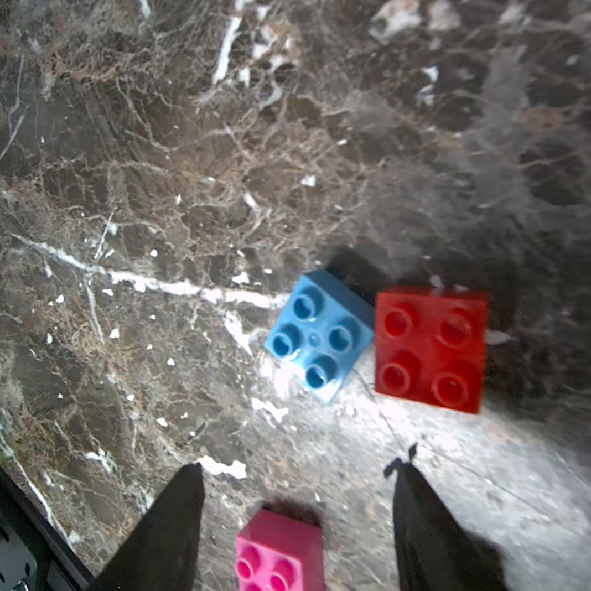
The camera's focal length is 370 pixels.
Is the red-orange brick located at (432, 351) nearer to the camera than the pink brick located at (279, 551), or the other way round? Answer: Should be the red-orange brick.
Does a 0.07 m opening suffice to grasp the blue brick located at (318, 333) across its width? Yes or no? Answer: yes
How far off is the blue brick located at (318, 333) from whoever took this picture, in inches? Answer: That's 5.1 in.
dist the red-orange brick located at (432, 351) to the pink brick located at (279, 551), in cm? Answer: They're about 10.2 cm apart.
